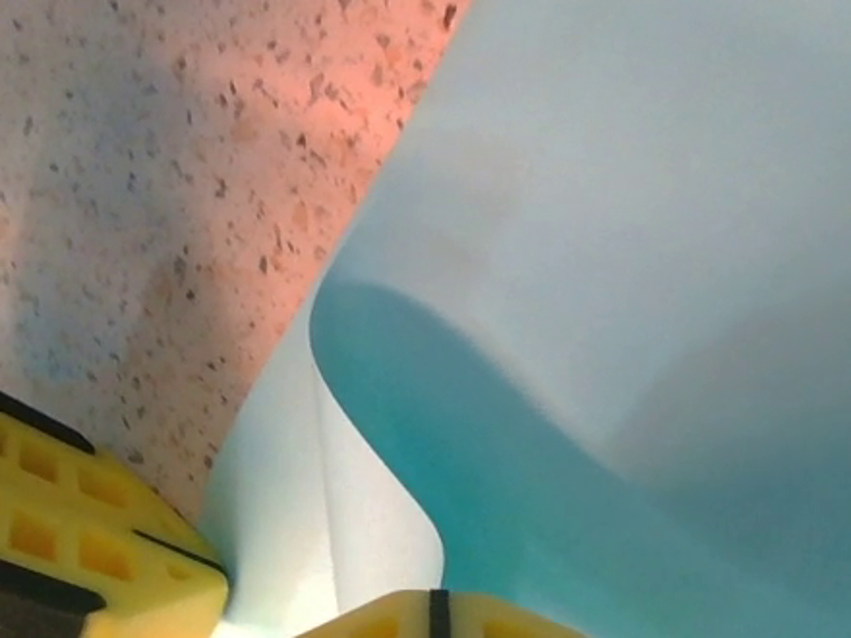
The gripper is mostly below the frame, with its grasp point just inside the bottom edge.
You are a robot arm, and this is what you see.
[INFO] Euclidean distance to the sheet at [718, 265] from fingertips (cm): 5.9
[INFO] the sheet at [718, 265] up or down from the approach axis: up
